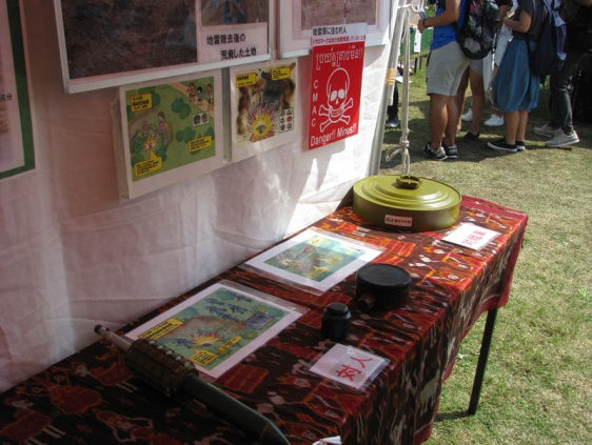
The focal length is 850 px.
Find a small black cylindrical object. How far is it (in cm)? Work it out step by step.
Position in the image: (380, 286)
Endpoints: (356, 295), (410, 277)
Size in the image = √((410 - 356)² + (295 - 277)²) = 57 px
Physical size ≈ 12.2 cm
Depth = focal length · physical size / size in the image = 850 · 12.2 / 57 = 181.9 cm
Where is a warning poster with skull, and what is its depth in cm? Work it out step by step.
Position in the image: (335, 90)
Endpoints: (327, 144), (338, 26)
Size in the image = √((338 - 327)² + (144 - 26)²) = 119 px
Physical size ≈ 30.4 cm
Depth = focal length · physical size / size in the image = 850 · 30.4 / 119 = 217.1 cm
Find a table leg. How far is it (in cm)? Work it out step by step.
Position in the image: (481, 361)
Endpoints: (471, 415), (493, 309)
Size in the image = √((493 - 471)² + (415 - 309)²) = 108 px
Physical size ≈ 30.8 cm
Depth = focal length · physical size / size in the image = 850 · 30.8 / 108 = 242.4 cm
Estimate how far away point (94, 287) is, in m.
1.669
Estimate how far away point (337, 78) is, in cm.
216.1
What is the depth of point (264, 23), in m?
1.855
